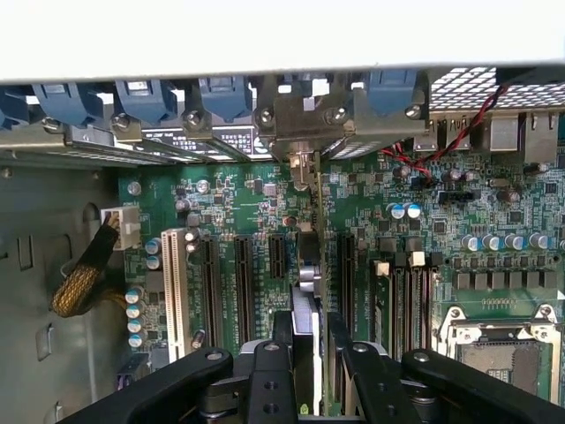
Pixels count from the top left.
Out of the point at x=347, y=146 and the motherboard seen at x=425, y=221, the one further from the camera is the motherboard seen at x=425, y=221.
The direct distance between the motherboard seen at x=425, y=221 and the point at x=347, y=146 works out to 4.4 inches.
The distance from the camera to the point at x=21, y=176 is 5.6 inches.
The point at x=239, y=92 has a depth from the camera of 3.2 inches.
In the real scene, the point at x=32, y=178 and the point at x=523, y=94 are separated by 8.2 inches, point to point.
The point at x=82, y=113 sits 3.4 inches from the camera.
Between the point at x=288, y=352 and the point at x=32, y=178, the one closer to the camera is the point at x=288, y=352.
